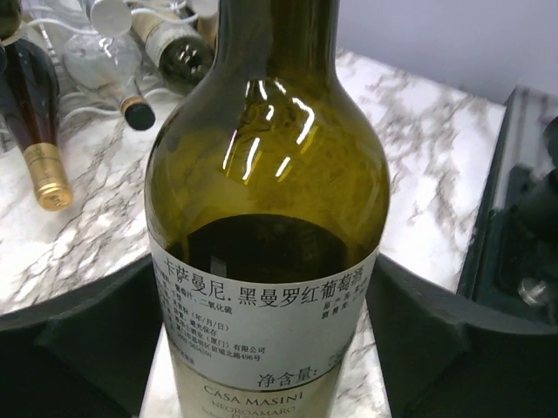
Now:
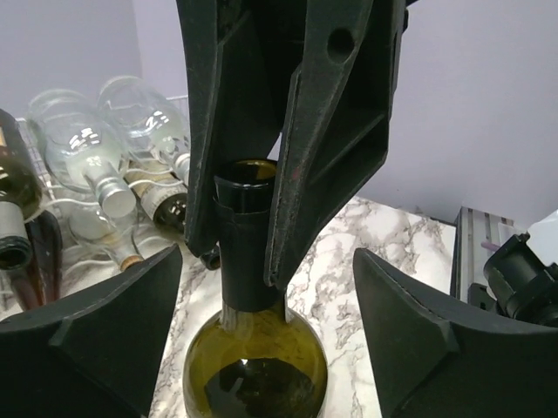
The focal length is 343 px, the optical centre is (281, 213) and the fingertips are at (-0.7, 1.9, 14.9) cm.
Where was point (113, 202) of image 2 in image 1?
[104, 14]
